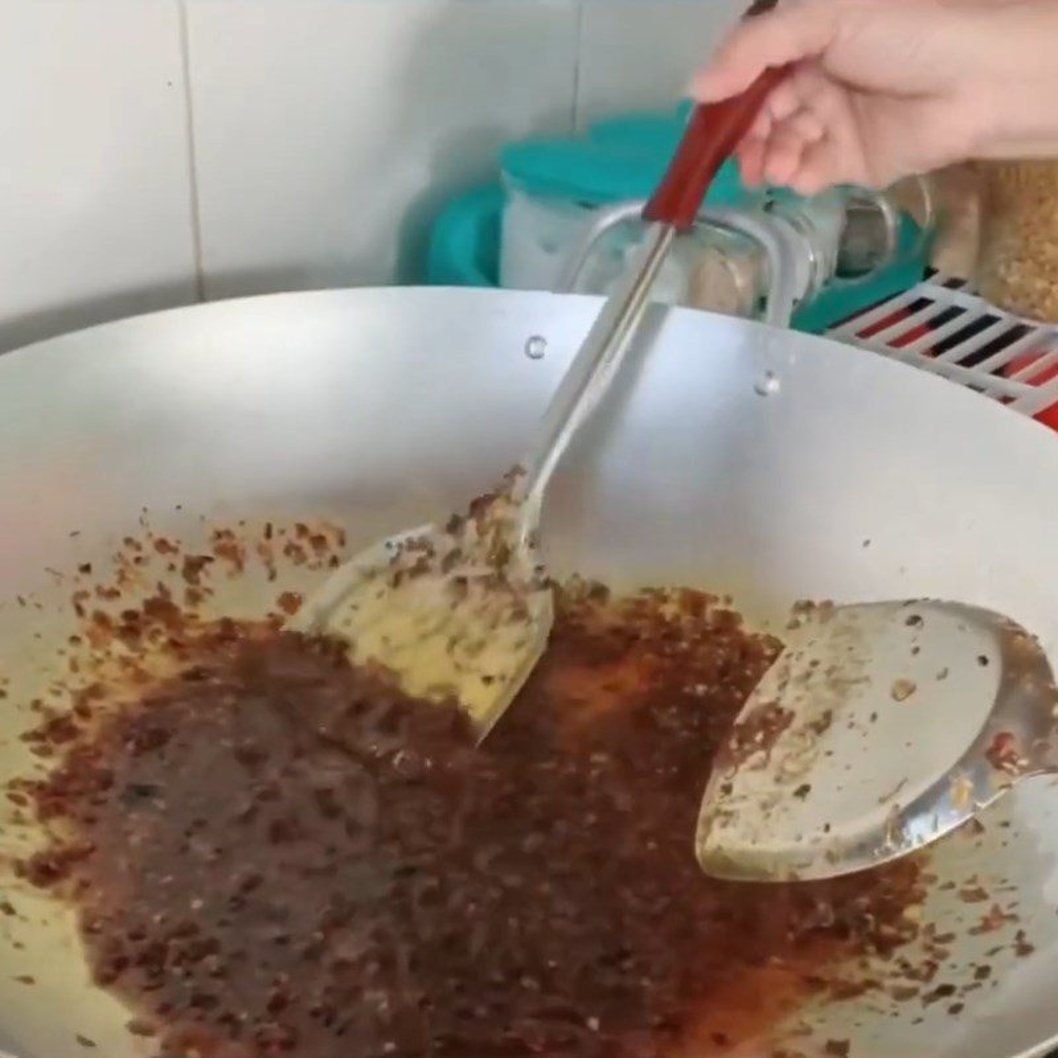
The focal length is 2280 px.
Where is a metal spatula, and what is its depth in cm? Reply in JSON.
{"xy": [488, 556], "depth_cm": 110.6}
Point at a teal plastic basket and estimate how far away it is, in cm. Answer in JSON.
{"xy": [624, 180], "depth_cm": 124.4}
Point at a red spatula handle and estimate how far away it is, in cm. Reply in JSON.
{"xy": [706, 151], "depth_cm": 112.4}
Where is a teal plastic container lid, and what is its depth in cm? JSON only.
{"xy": [609, 163], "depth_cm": 126.0}
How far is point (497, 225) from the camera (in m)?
1.289
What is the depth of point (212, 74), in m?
1.145
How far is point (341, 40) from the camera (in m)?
1.195
